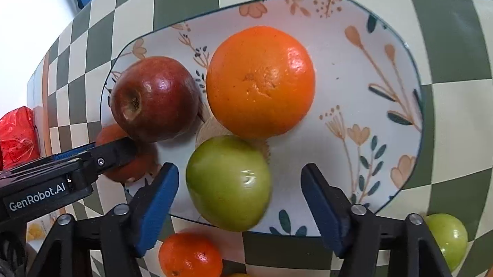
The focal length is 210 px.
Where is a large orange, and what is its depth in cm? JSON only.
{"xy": [261, 79], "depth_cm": 9.9}
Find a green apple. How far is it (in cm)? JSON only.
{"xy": [228, 183], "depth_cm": 10.6}
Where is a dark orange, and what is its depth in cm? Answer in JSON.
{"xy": [133, 168], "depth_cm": 15.4}
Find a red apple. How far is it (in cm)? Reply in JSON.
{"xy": [154, 97], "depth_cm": 12.3}
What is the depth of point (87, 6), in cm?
27.2
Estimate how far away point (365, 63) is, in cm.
11.6
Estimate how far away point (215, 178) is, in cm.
10.8
